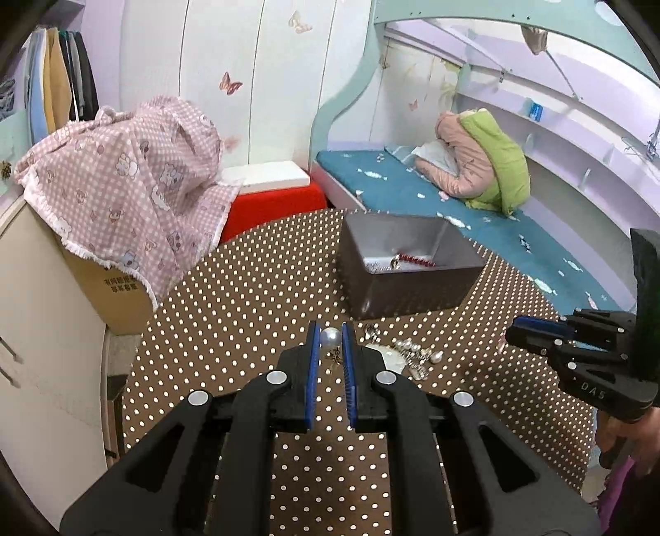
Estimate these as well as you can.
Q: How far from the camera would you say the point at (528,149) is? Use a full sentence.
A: Looking through the camera, the point at (528,149) is about 1.1 m away.
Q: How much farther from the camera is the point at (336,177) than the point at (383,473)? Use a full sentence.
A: The depth gap between the point at (383,473) and the farther point at (336,177) is 1.1 m.
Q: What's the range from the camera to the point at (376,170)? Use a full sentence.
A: The distance between the lens and the point at (376,170) is 1.4 m.
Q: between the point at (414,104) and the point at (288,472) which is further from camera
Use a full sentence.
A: Out of the point at (414,104) and the point at (288,472), the one further from the camera is the point at (414,104).
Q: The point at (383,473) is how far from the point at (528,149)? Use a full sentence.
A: The vector from the point at (528,149) to the point at (383,473) has a length of 1.8 m.
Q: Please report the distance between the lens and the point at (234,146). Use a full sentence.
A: The distance from the camera to the point at (234,146) is 1.2 m.
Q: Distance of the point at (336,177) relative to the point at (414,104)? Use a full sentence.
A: The straight-line distance between the point at (414,104) and the point at (336,177) is 0.9 m.
